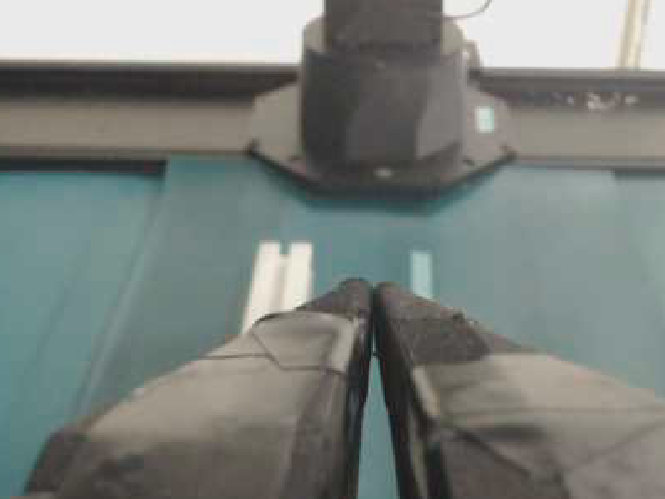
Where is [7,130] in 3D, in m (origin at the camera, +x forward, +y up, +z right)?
(0.838, 0.092, -0.250)

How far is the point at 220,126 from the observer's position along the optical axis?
836mm

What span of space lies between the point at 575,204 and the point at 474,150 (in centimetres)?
9.3

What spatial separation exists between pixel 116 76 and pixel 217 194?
22.1 centimetres

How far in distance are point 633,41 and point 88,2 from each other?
48.6 centimetres

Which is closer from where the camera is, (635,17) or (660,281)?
(660,281)

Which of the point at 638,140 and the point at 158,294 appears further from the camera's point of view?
the point at 638,140

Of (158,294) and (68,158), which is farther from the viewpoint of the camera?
(68,158)

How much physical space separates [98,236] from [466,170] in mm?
254

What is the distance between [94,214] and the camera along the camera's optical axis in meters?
0.721

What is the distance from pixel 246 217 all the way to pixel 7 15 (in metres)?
0.393

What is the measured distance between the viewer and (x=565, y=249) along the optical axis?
0.669 meters

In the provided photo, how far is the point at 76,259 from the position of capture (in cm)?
67.0

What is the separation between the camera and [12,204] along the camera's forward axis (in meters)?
0.735

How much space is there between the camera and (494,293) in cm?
62.7

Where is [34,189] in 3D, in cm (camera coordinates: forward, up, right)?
(75.2, 4.2, -20.6)

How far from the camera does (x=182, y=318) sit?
0.610 meters

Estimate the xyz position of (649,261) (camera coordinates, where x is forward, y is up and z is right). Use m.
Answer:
(0.662, -0.007, 0.199)

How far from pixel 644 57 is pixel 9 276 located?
59.6 cm

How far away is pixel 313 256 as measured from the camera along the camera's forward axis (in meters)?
0.667

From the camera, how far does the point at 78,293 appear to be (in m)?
0.636
